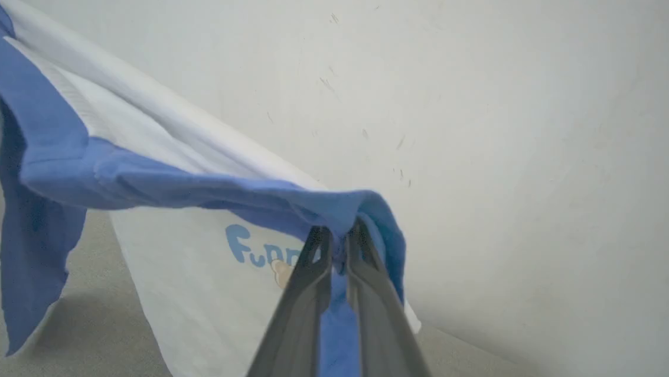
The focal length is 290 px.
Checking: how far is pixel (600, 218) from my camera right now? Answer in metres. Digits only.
0.389

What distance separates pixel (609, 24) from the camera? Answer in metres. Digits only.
0.290

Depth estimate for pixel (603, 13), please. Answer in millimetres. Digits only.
288

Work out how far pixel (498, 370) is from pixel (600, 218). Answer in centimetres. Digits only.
27.2

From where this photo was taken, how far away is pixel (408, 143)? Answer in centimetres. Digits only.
45.9

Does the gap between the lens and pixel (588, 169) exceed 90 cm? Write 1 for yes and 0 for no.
0

